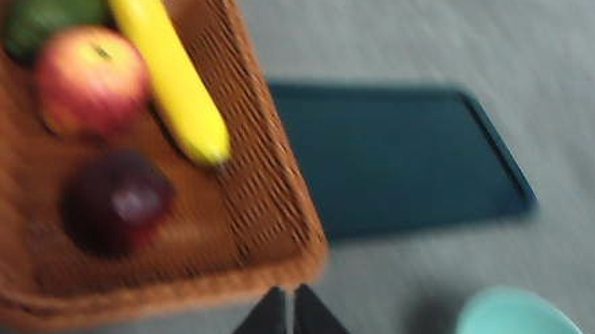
<question>If the camera pans steadily, which direction, right or left, makes the flat dark tray at (395,156) drop out of view soonest?</question>
<answer>left</answer>
<question>To slide the yellow banana horizontally in the image until it touches the green fruit at (51,10), which way does the yellow banana move, left or right?</question>
<answer>left</answer>
<question>If a text caption were centered exactly between the yellow banana and the green fruit at (51,10), on which side of the caption would the green fruit at (51,10) be: right or left?</question>
<answer>left</answer>
<question>Is the red apple's pixel x-coordinate less than half the image width?</question>
<answer>yes</answer>
